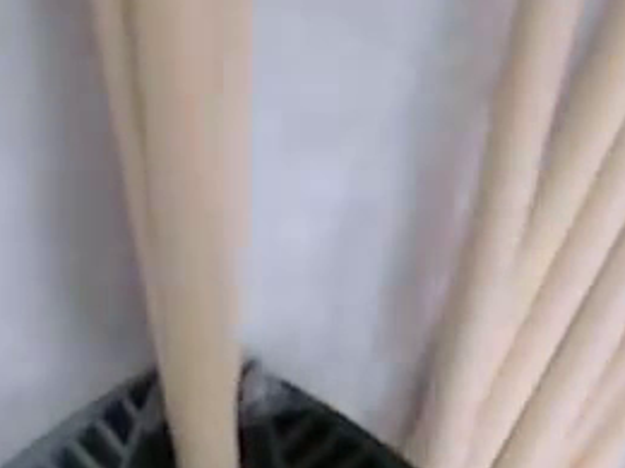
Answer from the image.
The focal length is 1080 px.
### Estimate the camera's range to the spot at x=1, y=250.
115 millimeters

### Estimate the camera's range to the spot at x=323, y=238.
122 millimeters

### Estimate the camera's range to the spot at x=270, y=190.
117 millimeters

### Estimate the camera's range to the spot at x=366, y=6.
108 millimeters

